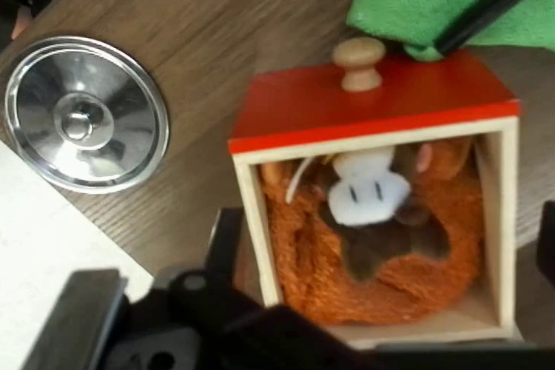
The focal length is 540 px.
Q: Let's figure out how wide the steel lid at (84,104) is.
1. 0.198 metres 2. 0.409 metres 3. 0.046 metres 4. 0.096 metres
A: 4. 0.096 metres
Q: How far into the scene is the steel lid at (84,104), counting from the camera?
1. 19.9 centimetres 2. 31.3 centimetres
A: 2. 31.3 centimetres
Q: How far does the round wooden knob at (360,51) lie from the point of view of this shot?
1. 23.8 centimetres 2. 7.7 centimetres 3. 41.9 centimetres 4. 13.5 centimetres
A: 1. 23.8 centimetres
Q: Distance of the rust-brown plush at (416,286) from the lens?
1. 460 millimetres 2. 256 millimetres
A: 2. 256 millimetres
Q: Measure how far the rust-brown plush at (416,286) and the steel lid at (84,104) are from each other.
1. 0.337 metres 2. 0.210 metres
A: 2. 0.210 metres
